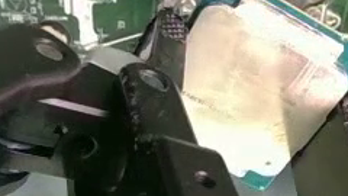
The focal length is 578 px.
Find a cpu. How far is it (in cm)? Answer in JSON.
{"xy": [260, 86], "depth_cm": 14.3}
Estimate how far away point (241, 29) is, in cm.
13.5
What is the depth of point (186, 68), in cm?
14.2
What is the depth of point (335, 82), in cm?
14.2
